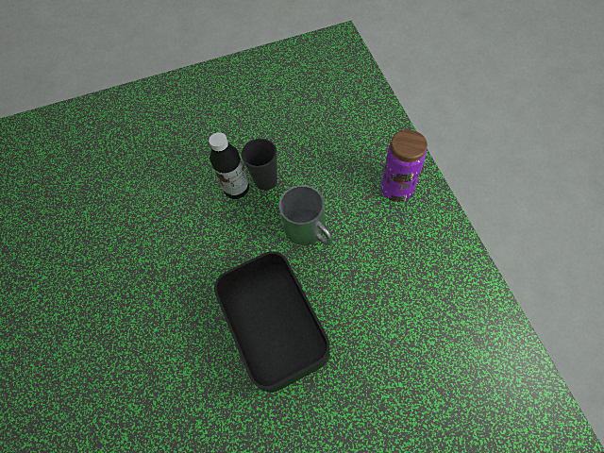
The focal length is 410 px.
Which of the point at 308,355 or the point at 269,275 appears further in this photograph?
the point at 269,275

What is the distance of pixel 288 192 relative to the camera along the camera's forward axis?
2.381 ft

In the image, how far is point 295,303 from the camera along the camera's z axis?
2.352 feet

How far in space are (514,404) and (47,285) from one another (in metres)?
0.82

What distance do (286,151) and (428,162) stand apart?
0.962ft

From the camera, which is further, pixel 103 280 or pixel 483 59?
pixel 483 59

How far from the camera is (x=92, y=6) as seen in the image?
223.8 cm

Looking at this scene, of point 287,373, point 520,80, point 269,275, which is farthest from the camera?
point 520,80

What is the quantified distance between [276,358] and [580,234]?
130.8 cm

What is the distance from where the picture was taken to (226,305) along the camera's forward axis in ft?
2.37

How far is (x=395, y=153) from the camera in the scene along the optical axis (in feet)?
2.23

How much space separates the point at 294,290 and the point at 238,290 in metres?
0.10

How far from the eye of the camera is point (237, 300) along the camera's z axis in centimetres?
72.6

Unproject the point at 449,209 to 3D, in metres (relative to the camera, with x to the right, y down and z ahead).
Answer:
(0.281, -0.033, 0.784)

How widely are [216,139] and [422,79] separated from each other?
1423 millimetres

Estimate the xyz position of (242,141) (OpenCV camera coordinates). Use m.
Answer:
(-0.129, -0.184, 0.890)

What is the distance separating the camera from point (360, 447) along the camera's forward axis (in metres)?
0.61

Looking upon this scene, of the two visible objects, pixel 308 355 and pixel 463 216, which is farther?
pixel 463 216

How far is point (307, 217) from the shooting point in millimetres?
791

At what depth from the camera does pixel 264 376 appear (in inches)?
26.22

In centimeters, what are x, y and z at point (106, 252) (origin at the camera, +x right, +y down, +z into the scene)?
(-37.5, 5.0, 79.0)

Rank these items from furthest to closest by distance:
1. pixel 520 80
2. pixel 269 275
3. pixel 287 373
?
pixel 520 80 > pixel 269 275 > pixel 287 373

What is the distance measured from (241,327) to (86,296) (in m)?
0.30
